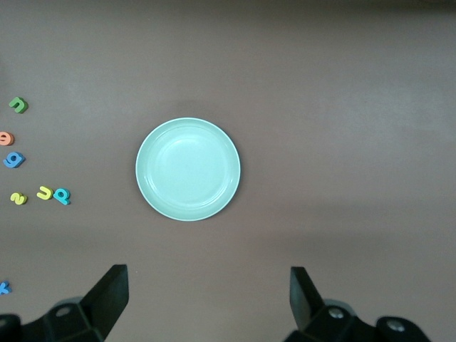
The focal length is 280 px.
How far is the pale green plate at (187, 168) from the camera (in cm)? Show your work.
Actual span ≈ 20.2 cm
Edges: (135, 169), (241, 169)
Apparent span = 241 - 135 = 106 px
Distance from the camera = focal length × actual span / apparent span = 280 × 20.2 / 106 = 53.4 cm
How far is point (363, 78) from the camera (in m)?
0.544
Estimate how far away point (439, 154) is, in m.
0.565
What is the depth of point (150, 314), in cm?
58.2
